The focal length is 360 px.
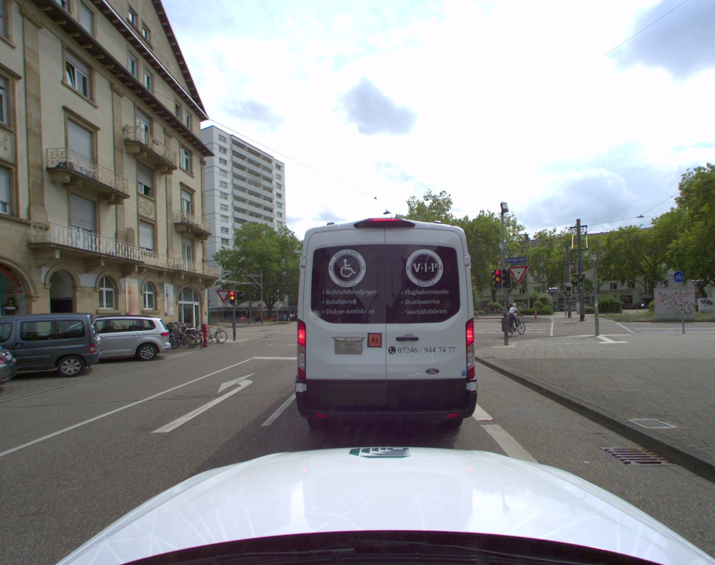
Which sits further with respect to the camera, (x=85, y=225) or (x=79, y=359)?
(x=85, y=225)

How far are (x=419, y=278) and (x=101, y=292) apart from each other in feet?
71.6

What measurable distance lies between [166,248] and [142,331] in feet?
47.2

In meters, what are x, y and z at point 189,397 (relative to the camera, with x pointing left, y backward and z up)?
(3.29, -7.20, -2.25)

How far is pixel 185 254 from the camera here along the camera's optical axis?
96.1ft

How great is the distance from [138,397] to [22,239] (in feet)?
43.4

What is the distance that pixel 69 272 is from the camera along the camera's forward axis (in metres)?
18.1

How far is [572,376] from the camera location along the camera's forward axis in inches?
272

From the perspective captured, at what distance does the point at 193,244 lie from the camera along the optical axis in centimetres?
3027

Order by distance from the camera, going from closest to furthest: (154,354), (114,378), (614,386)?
(614,386)
(114,378)
(154,354)

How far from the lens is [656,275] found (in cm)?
7025

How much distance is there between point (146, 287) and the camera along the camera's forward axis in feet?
79.5

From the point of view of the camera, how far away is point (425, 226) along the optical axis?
159 inches

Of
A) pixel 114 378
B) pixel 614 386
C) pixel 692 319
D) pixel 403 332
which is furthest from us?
pixel 692 319

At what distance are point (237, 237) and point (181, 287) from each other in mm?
53561

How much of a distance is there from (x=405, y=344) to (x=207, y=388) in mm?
5782

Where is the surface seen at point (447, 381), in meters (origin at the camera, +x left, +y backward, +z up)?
(-0.95, -3.73, -1.03)

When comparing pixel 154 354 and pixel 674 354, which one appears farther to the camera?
pixel 154 354

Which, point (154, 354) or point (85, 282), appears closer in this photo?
point (154, 354)

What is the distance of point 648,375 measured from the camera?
6524 millimetres

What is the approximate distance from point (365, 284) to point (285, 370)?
260 inches

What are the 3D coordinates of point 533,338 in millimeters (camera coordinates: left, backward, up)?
(-8789, -17616, -2750)

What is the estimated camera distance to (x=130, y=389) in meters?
8.48
